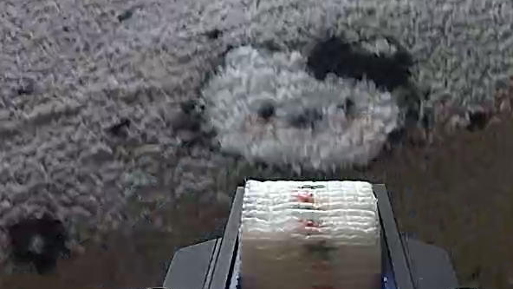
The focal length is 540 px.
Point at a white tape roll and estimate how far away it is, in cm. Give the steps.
Position in the image: (309, 239)
Opposite edges: (240, 261), (380, 261)
Size in pixels = 380 - 240 = 140 px
Actual size ~ 2.5 cm
Distance = focal length * actual size / size in pixels = 540 * 2.5 / 140 = 9.6 cm
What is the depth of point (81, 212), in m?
0.196
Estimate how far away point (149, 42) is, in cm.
25.8
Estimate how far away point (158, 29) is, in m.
0.267
